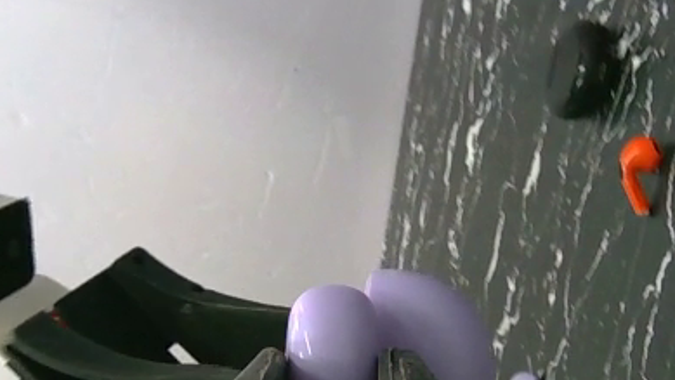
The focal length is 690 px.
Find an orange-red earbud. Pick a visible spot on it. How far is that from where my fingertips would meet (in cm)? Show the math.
Where the fingertips would meet: at (335, 359), depth ≈ 14.9 cm
Orange-red earbud: at (642, 155), depth ≈ 28.3 cm
Forward = object depth - fingertip depth = 28.3 - 14.9 = 13.4 cm
Right of the fingertips ≈ 12.1 cm
Down from the fingertips ≈ -7.0 cm
Distance = √(forward² + right² + down²) = √(13.4² + 12.1² + (-7.0)²) = 19.4 cm
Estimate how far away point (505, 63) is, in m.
0.477
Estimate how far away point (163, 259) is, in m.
0.787
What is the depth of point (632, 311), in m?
0.296
